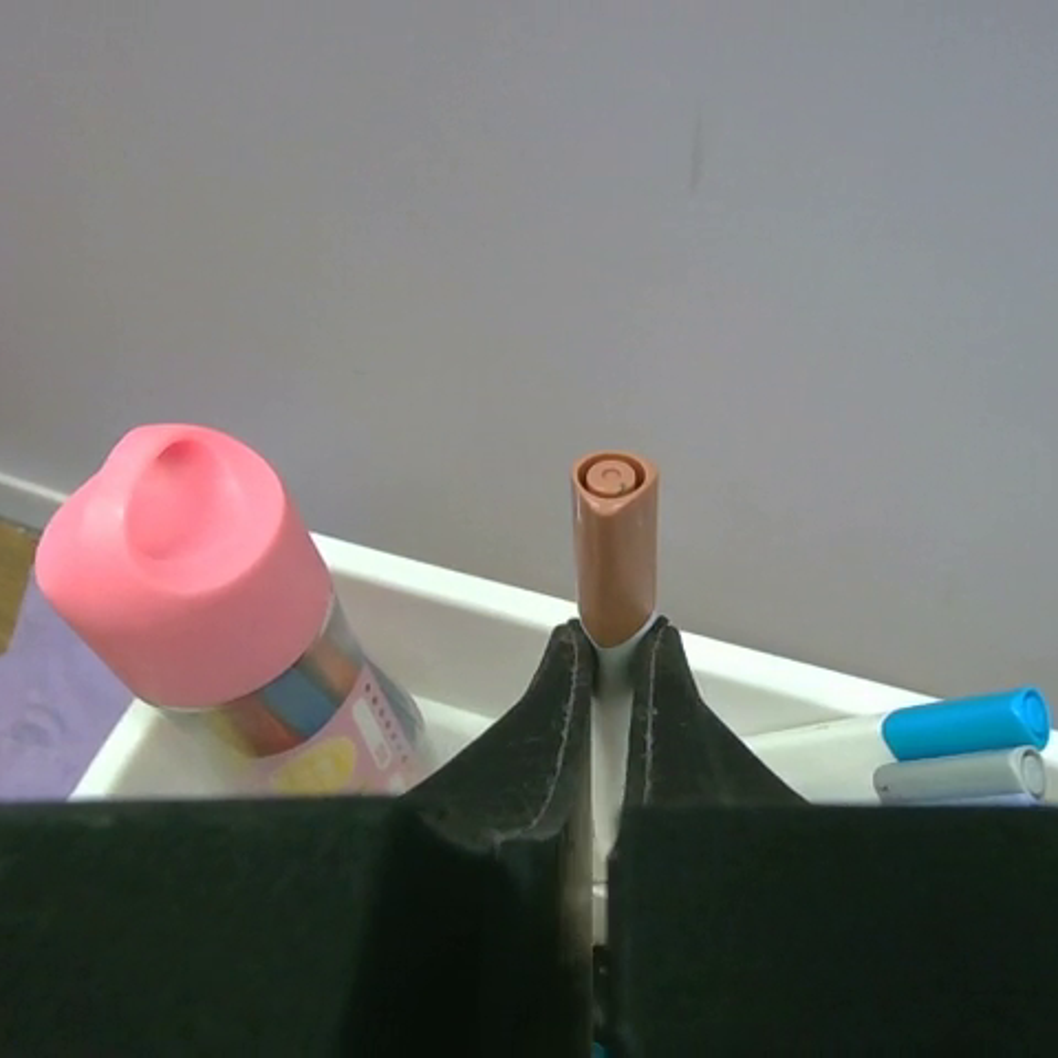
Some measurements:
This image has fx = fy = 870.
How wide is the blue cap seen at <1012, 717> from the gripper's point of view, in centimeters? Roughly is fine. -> 1 cm
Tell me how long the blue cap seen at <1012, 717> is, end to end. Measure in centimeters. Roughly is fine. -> 3 cm
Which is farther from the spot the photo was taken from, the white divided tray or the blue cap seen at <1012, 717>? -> the white divided tray
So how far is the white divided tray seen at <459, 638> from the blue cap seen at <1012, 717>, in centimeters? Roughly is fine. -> 13 cm
